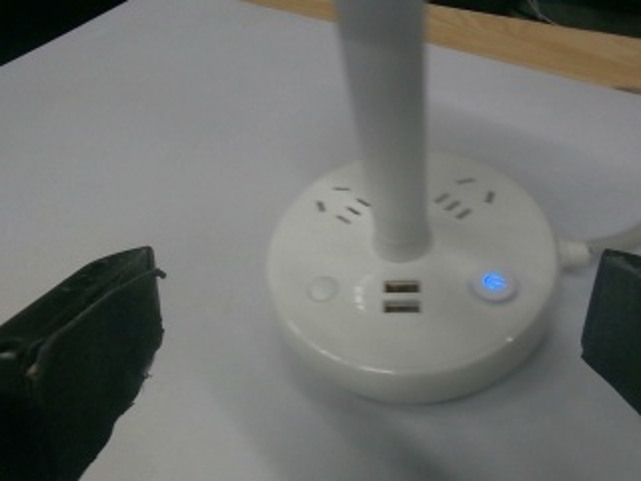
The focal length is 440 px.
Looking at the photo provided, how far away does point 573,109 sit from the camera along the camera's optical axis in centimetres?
25.2

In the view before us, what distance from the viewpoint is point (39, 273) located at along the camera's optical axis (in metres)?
0.252

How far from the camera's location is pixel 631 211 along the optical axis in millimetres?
199

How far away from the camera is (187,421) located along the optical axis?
0.178m

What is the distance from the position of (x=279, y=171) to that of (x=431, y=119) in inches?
3.97

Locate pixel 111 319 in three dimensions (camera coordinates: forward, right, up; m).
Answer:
(0.071, -0.034, -0.013)

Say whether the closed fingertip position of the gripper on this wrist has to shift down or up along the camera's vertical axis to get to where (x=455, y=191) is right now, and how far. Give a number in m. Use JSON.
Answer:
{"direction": "up", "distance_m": 0.028}

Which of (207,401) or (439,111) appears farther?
(439,111)

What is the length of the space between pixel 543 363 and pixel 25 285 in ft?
0.877

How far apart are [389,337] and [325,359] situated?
0.024m

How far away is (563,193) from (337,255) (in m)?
0.123

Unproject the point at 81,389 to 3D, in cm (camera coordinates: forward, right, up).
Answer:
(6.4, -3.5, -2.2)

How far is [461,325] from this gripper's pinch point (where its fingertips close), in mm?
57

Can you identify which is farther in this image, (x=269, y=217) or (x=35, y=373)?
(x=269, y=217)

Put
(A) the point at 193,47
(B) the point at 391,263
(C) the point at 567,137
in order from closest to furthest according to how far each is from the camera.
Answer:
(B) the point at 391,263 < (C) the point at 567,137 < (A) the point at 193,47

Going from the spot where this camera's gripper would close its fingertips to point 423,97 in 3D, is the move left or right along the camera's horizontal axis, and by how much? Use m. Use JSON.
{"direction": "right", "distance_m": 0.020}

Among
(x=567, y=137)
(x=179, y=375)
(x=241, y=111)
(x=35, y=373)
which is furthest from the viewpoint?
(x=241, y=111)

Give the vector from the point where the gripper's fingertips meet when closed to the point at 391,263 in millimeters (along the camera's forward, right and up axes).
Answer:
(58, 18, -3)

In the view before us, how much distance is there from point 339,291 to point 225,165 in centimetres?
15.1

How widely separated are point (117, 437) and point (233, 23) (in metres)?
0.388

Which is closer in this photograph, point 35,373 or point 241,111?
point 35,373

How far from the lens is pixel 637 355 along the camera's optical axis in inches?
2.90

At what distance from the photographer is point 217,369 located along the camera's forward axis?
0.190 metres

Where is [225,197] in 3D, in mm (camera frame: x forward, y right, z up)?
(262, -57, 26)

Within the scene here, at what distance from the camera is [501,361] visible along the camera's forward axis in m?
0.143

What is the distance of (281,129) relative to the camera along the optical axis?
297 millimetres

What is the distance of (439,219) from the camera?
0.180 m
